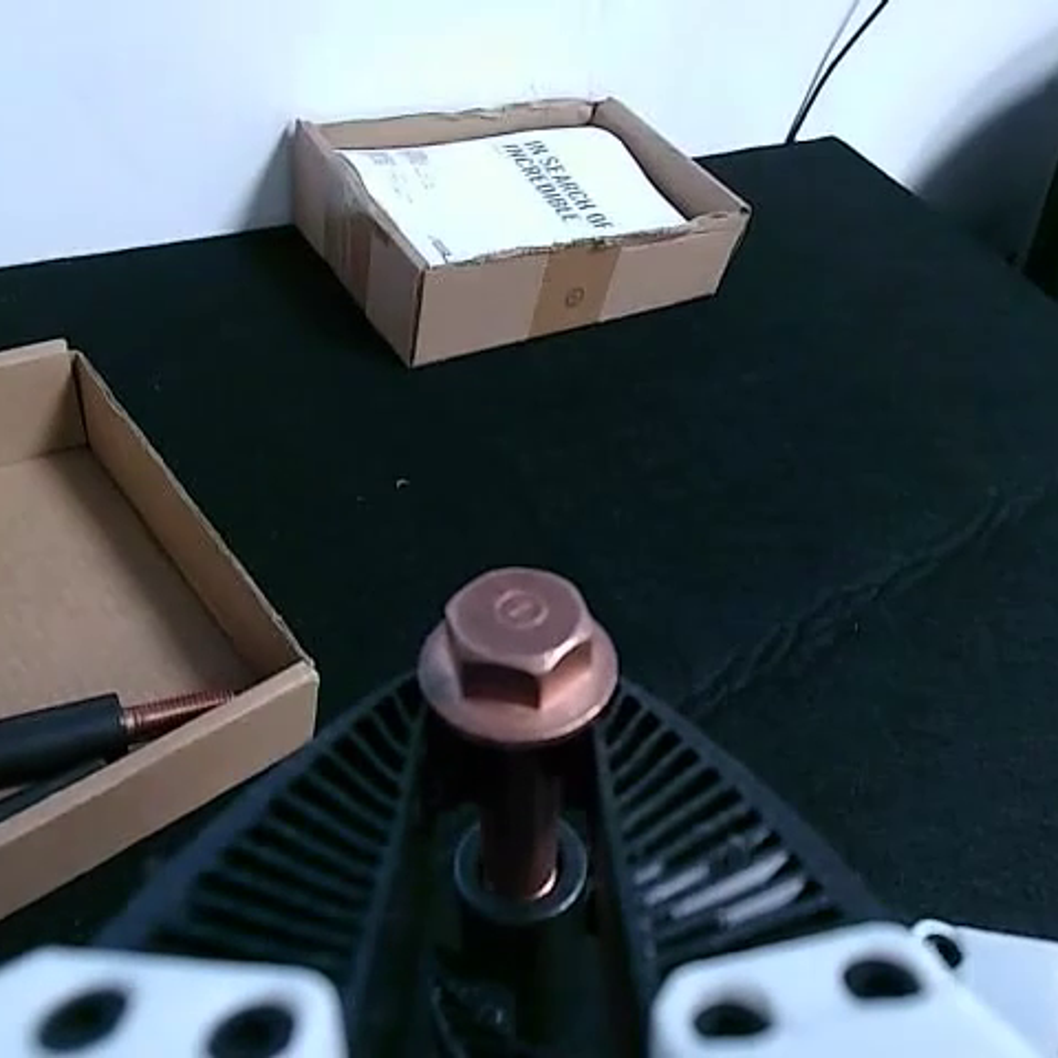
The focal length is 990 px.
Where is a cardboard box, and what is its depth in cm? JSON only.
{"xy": [448, 309], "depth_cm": 40.4}
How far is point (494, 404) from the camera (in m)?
0.422
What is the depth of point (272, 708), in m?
0.266
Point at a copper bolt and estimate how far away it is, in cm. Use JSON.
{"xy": [516, 662], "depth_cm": 10.2}
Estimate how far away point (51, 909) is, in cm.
25.3
